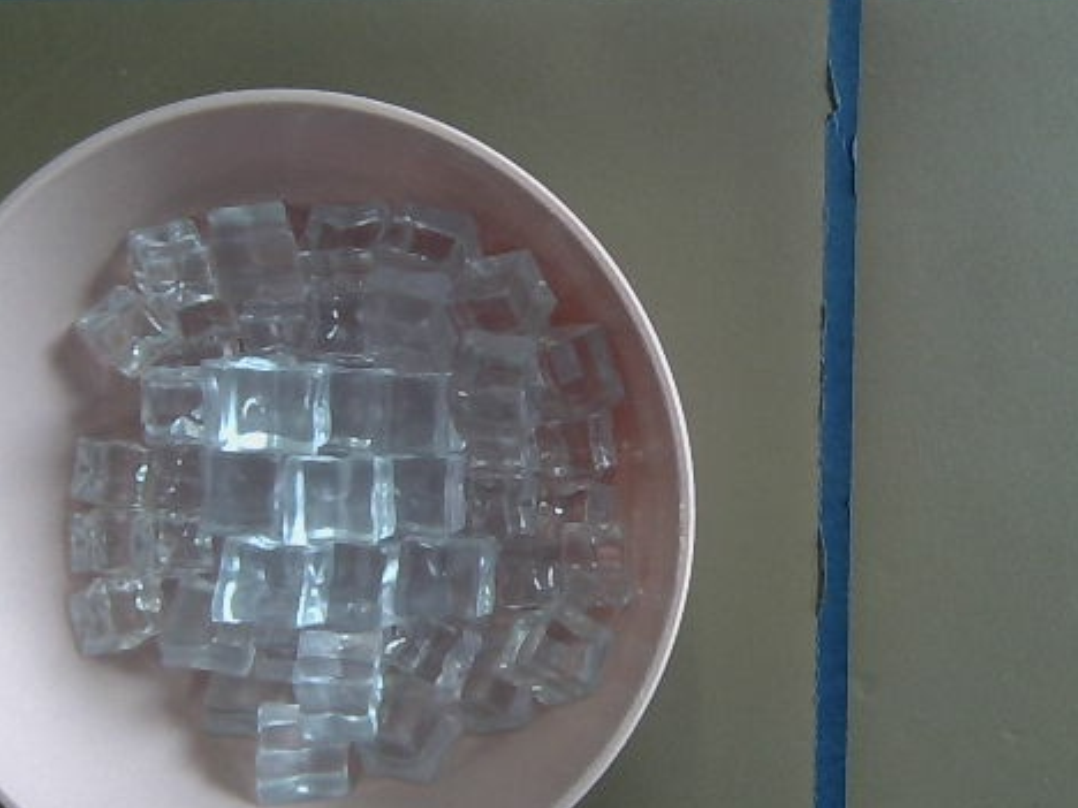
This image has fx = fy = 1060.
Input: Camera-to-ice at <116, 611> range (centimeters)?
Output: 30.9cm
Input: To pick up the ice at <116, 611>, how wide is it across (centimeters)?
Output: 2.5cm
